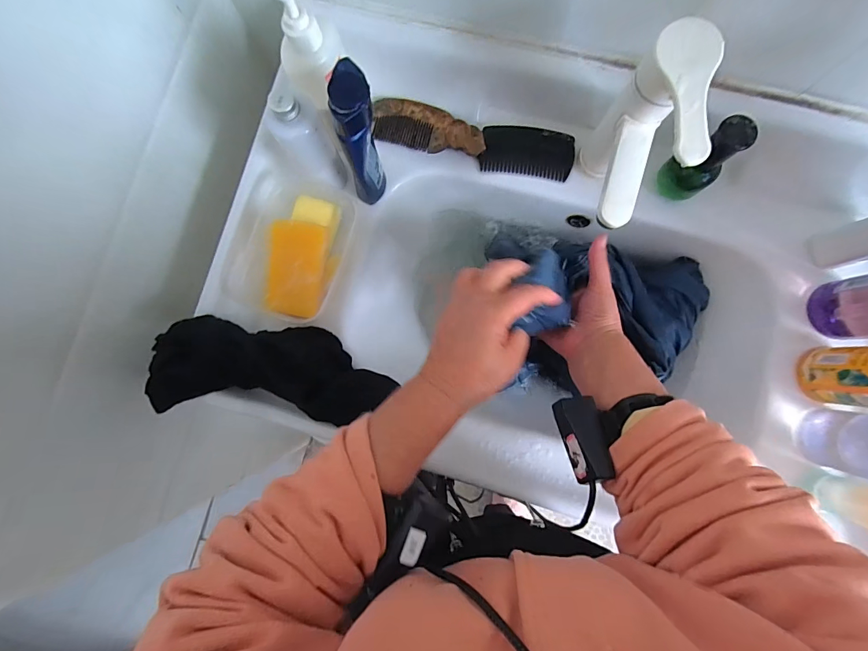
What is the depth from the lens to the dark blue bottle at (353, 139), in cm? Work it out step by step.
Opposite edges: (344, 56), (370, 205)
Actual size across the view ≈ 15.2 cm
Size in the image = √((370 - 344)² + (205 - 56)²) = 151 px
Focal length ≈ 380 px
Depth = focal length × actual size / size in the image = 380 × 15.2 / 151 = 38.3 cm
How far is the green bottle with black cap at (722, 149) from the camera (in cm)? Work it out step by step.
Opposite edges: (658, 193), (756, 123)
Actual size across the view ≈ 12.5 cm
Size in the image = √((756 - 658)² + (193 - 123)²) = 120 px
Depth = focal length × actual size / size in the image = 380 × 12.5 / 120 = 39.6 cm
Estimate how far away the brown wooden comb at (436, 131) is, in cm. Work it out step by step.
Opposite edges: (372, 114), (484, 142)
Actual size across the view ≈ 14.2 cm
Size in the image = √((484 - 372)² + (142 - 114)²) = 115 px
Depth = focal length × actual size / size in the image = 380 × 14.2 / 115 = 46.9 cm
